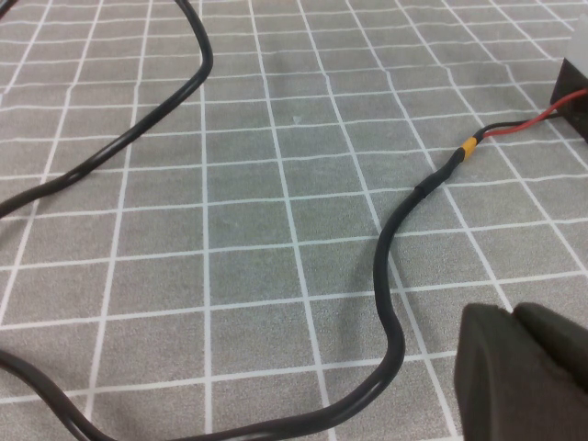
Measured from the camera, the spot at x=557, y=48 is 45.4 cm away.
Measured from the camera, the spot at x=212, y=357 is 25.4 cm away.
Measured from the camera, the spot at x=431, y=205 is 32.0 cm away.
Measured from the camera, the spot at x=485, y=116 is 38.5 cm away.
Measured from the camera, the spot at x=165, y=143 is 37.5 cm away.
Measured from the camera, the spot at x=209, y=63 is 42.0 cm away.
